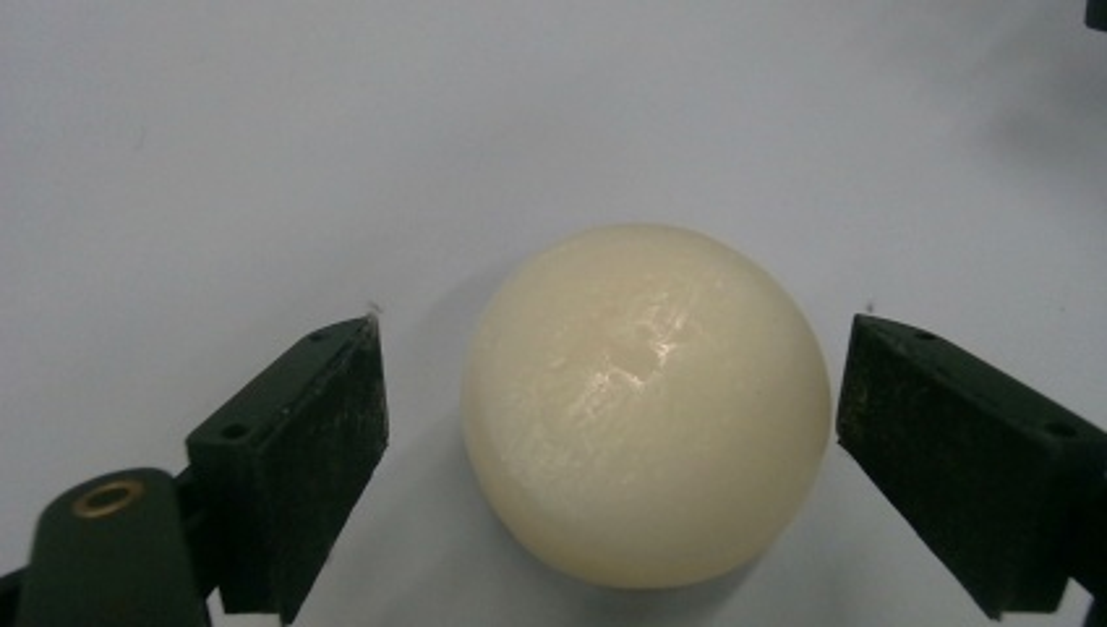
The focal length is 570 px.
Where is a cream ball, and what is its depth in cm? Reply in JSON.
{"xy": [648, 393], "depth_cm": 9.3}
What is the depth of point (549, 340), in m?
0.10
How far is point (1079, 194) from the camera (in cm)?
15.3
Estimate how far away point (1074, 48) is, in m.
0.18
